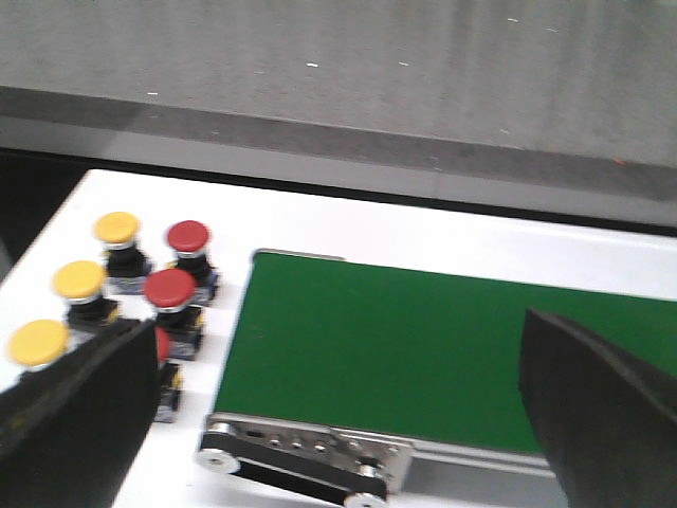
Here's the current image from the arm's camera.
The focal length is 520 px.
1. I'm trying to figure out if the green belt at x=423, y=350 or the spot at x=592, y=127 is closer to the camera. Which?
The green belt at x=423, y=350.
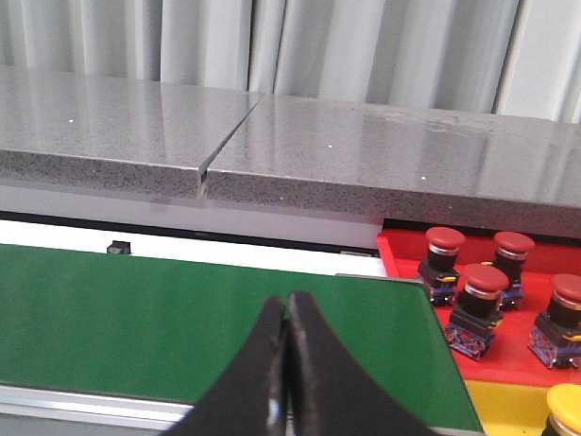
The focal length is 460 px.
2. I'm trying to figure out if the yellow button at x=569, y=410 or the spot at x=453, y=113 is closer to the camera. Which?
The yellow button at x=569, y=410.
